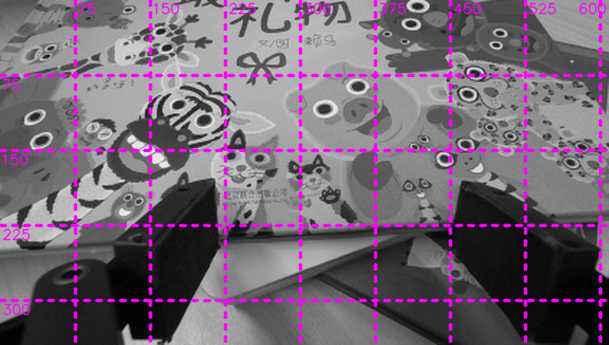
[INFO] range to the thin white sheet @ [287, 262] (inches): 4.2
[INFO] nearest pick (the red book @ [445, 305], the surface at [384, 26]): red book @ [445, 305]
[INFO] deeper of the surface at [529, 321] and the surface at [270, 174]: surface at [270, 174]
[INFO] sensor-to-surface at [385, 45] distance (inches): 5.7
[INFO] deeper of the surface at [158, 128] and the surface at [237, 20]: surface at [237, 20]
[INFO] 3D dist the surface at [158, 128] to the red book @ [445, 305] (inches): 4.7
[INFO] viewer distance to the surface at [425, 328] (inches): 4.1
